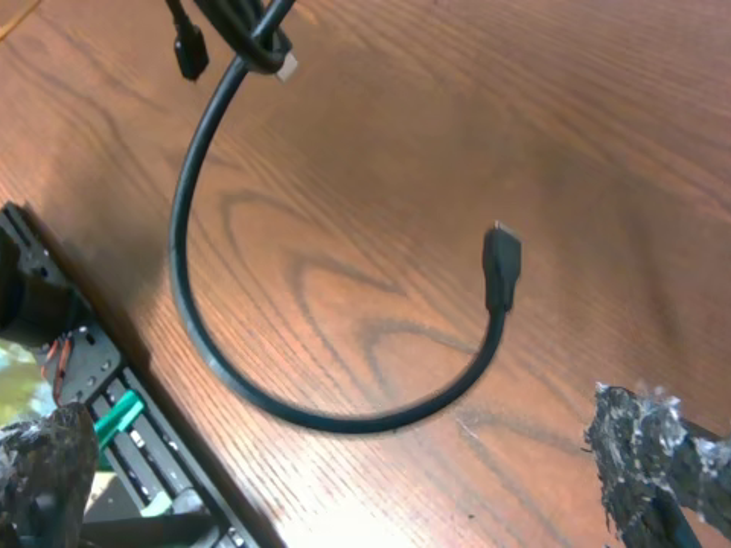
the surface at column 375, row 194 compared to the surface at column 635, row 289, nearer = the surface at column 635, row 289
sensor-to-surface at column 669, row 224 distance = 0.37 metres
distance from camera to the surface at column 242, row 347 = 0.43 metres
